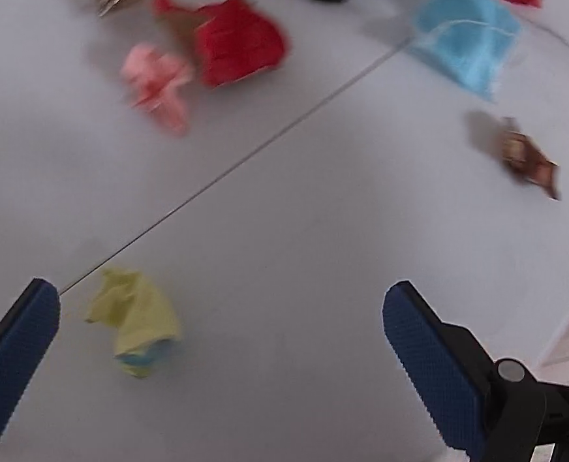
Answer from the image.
The spot at pixel 519,389 is how far from the camera?
Answer: 7.0 cm
Check: the spot at pixel 433,134 nearer than 11 cm to camera? (yes/no)
Answer: No
Tell me: the spot at pixel 496,106 or the spot at pixel 289,357, which is nearer the camera?
Answer: The spot at pixel 289,357
What's the straight distance from the spot at pixel 496,106 over to the spot at pixel 519,389?
Answer: 28.7 cm
The spot at pixel 146,51 — depth?
Answer: 21.6 cm
Estimate the distance between the camera and the spot at pixel 250,57.
Answer: 22.7 cm
what depth is the spot at pixel 545,314 at
Answer: 24.0 cm
